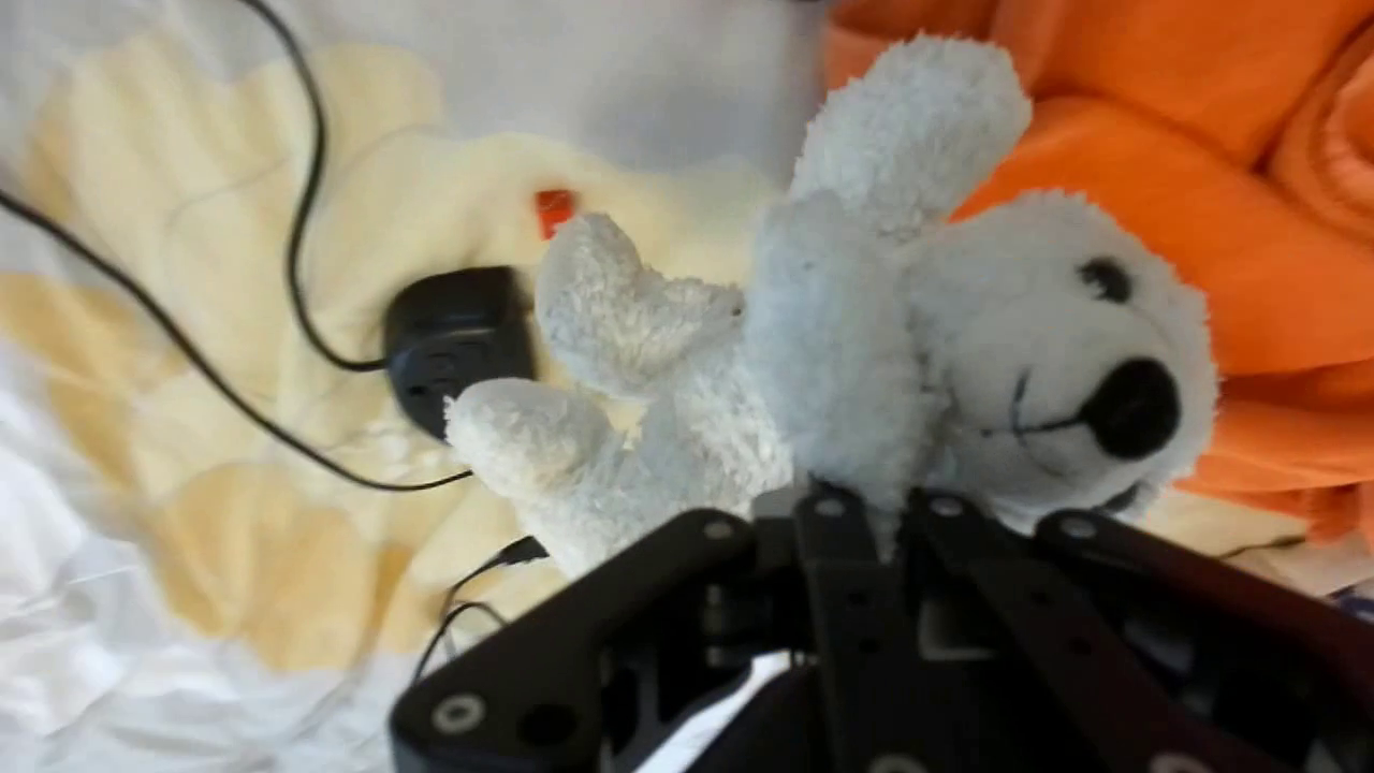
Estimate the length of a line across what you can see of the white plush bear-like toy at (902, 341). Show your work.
Real span ≈ 14.7 cm
Endpoints: (538, 538), (1115, 227)
Span in pixels = √((1115 - 538)² + (538 - 227)²) = 655 px
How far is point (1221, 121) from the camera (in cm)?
31.3
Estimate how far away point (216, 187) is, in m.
0.328
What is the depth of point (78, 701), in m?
0.523
